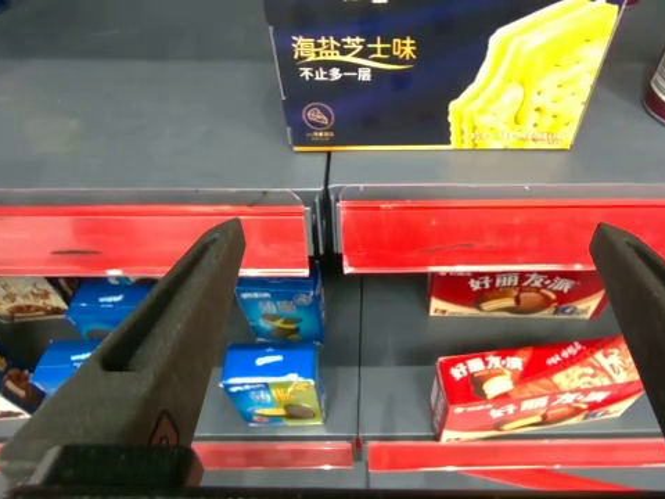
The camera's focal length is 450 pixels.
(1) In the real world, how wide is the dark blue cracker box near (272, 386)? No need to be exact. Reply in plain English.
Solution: Just about 4 in.
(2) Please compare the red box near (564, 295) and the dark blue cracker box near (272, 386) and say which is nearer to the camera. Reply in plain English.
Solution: It's the dark blue cracker box.
